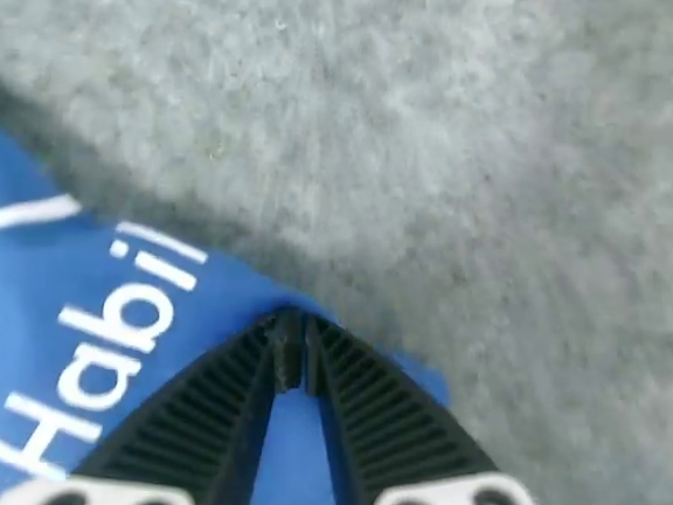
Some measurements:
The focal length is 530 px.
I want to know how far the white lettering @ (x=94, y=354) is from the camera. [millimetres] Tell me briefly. The depth of the white lettering @ (x=94, y=354) is 118 mm.
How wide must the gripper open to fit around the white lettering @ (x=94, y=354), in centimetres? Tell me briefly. The real width of the white lettering @ (x=94, y=354) is roughly 1.3 cm.
